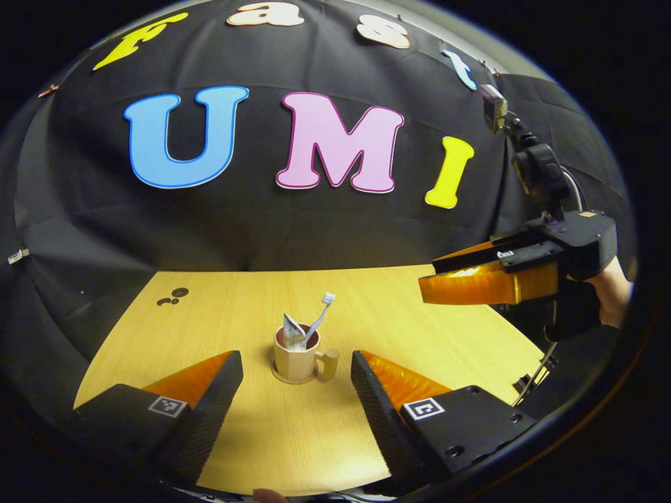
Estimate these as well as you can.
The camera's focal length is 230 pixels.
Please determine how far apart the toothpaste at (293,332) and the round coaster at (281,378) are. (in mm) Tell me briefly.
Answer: Around 148 millimetres, point to point.
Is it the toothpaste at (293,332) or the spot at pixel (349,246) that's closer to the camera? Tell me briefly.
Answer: The toothpaste at (293,332) sits closer.
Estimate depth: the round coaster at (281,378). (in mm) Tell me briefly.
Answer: 314 millimetres.
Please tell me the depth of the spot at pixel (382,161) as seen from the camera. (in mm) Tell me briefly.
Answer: Looks like 557 millimetres.
